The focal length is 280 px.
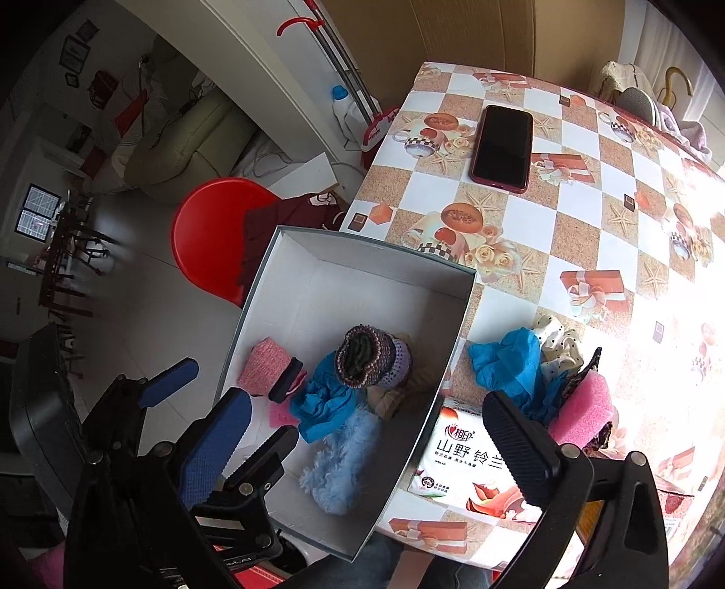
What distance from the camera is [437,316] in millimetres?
302

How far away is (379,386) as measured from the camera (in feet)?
0.89

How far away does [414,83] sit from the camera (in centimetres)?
37.5

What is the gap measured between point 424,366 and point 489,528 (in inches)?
8.70

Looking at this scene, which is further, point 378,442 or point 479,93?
point 479,93

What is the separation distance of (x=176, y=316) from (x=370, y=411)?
147.0 centimetres

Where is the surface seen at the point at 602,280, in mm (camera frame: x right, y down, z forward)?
(281, -35, 242)

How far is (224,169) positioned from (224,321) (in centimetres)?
72.3

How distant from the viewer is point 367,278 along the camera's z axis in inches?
13.26

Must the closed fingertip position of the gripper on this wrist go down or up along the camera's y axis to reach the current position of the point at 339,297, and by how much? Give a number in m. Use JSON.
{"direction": "up", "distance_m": 0.052}

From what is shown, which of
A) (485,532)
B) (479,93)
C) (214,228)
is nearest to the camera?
(485,532)

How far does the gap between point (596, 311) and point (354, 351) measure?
0.907 feet

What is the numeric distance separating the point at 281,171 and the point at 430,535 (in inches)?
56.85

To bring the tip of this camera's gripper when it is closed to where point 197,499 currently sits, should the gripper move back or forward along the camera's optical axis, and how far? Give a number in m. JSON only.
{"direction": "back", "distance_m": 0.068}

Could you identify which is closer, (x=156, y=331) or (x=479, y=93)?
(x=479, y=93)

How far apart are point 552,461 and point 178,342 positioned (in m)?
1.61

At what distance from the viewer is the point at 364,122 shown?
852mm

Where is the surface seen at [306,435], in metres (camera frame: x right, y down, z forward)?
(-0.056, 0.119, 0.243)

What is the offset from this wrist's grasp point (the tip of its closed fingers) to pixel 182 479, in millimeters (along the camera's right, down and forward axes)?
(-55, 13, -72)

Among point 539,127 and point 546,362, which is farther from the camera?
point 539,127

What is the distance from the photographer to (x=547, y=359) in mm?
235

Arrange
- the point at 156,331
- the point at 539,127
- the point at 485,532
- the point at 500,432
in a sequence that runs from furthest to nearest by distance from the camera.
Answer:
the point at 156,331, the point at 539,127, the point at 485,532, the point at 500,432

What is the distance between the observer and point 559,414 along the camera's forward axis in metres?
0.19

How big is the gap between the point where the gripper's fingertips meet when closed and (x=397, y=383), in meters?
0.14

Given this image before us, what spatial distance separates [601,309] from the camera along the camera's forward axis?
23.8 cm

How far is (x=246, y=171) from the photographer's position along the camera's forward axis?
131.0 cm

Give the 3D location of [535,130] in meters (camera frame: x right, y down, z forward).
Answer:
(0.252, -0.266, 0.294)
